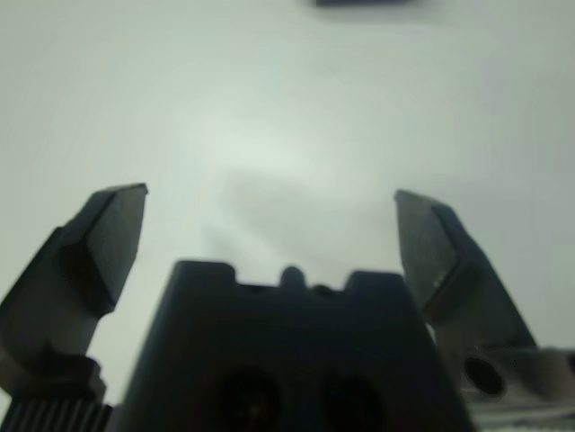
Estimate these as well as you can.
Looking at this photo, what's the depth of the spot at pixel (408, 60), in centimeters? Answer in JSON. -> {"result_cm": 12.1}
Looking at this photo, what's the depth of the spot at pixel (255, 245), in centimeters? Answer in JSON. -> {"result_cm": 13.5}
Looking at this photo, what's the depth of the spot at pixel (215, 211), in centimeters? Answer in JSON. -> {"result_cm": 14.4}
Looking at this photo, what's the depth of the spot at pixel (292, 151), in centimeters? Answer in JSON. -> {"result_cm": 13.3}
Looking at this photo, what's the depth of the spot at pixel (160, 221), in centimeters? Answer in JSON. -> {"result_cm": 15.4}
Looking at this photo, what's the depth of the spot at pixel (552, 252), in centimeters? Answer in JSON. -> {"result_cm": 10.0}
